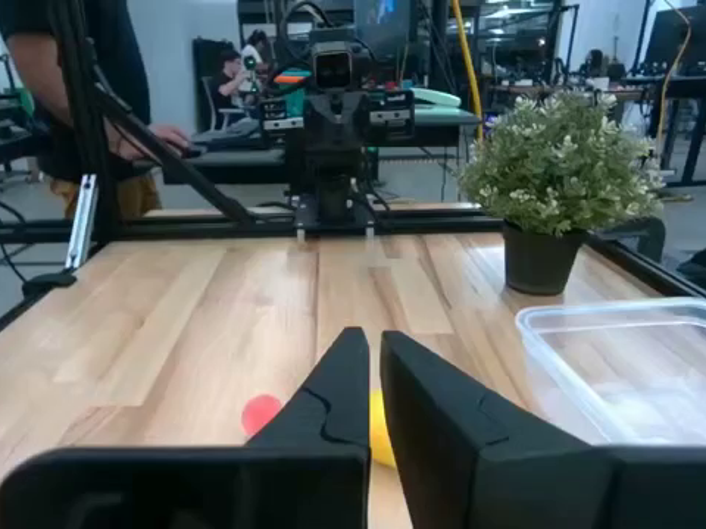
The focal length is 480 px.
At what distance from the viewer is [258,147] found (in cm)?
117.0

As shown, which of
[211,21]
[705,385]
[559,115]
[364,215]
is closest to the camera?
[705,385]

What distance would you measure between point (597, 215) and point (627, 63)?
4.075 meters

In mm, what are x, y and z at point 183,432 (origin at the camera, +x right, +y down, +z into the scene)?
(-128, 126, 346)

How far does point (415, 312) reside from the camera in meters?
0.521

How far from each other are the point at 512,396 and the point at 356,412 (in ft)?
1.179

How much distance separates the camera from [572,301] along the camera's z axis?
1.788 ft

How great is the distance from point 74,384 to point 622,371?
478 mm

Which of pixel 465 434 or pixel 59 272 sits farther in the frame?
pixel 59 272

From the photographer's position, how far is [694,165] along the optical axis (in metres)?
3.743

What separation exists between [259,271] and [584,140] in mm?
401

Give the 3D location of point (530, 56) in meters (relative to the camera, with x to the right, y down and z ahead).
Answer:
(1.289, -1.524, 3.582)

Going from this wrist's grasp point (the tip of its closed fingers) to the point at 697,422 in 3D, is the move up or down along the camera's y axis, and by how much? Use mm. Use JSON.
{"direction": "down", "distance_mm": 98}

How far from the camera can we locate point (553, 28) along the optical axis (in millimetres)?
3517

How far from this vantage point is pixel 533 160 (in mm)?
474

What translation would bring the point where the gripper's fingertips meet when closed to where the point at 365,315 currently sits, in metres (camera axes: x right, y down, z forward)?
(0.010, 0.036, 0.407)

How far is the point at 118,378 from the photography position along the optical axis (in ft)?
1.329

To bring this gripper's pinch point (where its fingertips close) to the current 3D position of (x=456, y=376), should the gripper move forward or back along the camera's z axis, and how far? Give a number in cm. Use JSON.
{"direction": "back", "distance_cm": 2.7}

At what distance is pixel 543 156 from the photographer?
468 millimetres

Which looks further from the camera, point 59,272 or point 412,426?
point 59,272

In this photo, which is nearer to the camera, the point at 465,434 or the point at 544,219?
the point at 465,434

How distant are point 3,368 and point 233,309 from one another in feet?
0.739

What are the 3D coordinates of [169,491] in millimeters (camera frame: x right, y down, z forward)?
(-14, 17, 34)

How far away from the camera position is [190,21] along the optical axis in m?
4.206

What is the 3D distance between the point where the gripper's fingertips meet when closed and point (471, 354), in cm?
36.0

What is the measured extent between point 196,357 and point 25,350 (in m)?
0.176

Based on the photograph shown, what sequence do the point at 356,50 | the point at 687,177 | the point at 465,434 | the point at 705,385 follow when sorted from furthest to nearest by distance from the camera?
the point at 687,177 > the point at 356,50 > the point at 705,385 > the point at 465,434
